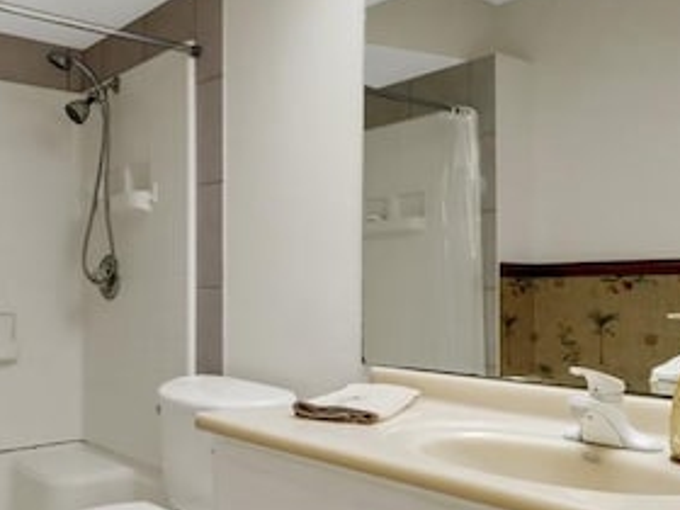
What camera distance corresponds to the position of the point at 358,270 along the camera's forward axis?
1.72 metres

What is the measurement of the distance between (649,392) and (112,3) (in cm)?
191

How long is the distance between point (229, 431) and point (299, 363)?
59 cm

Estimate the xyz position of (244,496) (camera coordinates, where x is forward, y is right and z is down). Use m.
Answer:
(1.24, -0.17, 0.44)

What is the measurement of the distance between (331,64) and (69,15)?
3.75 feet

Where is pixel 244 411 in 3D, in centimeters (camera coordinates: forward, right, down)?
(139, -19, 31)

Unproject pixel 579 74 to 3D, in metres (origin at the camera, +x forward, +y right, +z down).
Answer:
(1.47, 0.43, -0.33)

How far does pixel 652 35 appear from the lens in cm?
139

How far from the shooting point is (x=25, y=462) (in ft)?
7.71

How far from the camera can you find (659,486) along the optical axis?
3.51 ft

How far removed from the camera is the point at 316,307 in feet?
5.91

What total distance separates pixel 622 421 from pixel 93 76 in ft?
6.81

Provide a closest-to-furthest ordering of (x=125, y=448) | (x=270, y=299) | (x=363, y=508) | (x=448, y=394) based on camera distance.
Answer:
(x=363, y=508) → (x=448, y=394) → (x=270, y=299) → (x=125, y=448)

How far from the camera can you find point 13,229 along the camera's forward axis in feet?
8.15

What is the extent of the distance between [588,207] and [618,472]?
516mm

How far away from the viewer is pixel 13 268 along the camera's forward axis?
8.10ft

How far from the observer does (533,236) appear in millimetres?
1499

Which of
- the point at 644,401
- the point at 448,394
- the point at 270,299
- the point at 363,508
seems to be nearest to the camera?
the point at 363,508

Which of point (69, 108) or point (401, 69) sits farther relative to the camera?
point (69, 108)

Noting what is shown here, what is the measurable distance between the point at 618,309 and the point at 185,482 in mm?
1069

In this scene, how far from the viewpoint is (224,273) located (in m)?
2.06

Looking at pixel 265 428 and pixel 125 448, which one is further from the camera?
pixel 125 448
